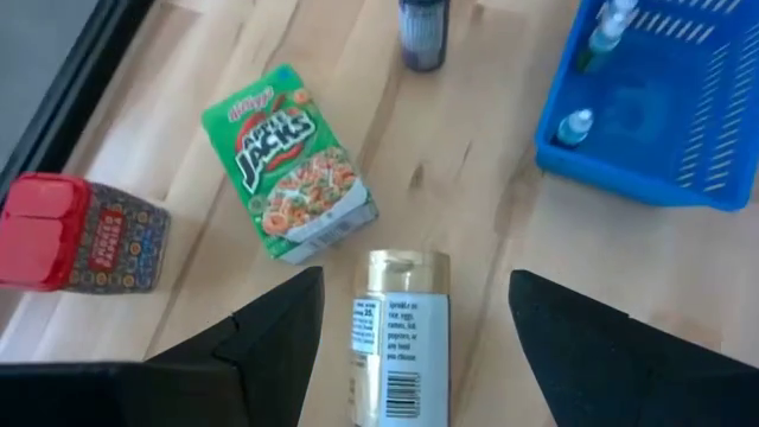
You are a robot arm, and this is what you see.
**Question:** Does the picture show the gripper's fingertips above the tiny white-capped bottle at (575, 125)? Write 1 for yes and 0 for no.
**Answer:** 0

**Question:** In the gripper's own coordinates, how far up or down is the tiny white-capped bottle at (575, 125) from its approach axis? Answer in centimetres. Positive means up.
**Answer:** 2.8

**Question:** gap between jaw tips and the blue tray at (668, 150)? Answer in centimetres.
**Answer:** 25.4

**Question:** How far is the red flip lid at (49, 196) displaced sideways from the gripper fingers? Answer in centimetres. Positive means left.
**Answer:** 20.0

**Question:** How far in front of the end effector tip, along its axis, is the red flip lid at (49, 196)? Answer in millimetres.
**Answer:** 109

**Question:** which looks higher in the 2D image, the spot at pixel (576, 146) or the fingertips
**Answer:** the spot at pixel (576, 146)

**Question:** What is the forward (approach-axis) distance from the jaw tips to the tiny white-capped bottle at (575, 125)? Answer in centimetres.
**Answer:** 14.2

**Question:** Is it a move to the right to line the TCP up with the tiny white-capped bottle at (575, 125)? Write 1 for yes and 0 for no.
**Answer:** 1

